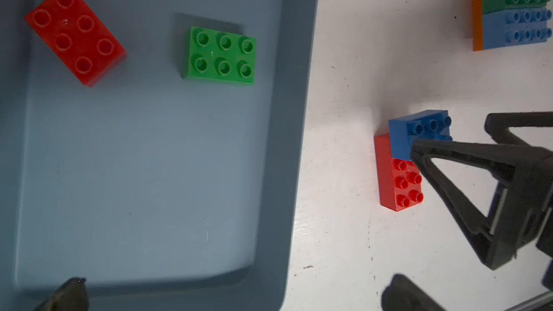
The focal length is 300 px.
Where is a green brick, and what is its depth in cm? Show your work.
Pixel: (221, 56)
Opposite edges: (185, 52), (255, 59)
Size in pixels = sqrt((255 - 185)^2 + (59 - 52)^2) = 70 px
Physical size ≈ 5.0 cm
Depth = focal length * physical size / size in pixels = 300 * 5.0 / 70 = 21.4 cm
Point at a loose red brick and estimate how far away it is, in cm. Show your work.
Pixel: (74, 33)
Opposite edges: (55, 54), (98, 18)
Size in pixels = sqrt((98 - 55)^2 + (54 - 18)^2) = 56 px
Physical size ≈ 3.1 cm
Depth = focal length * physical size / size in pixels = 300 * 3.1 / 56 = 16.6 cm
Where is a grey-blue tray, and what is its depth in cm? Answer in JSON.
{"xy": [139, 182], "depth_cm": 21.6}
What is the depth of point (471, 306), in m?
0.340
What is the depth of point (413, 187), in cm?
27.5
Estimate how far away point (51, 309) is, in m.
0.079
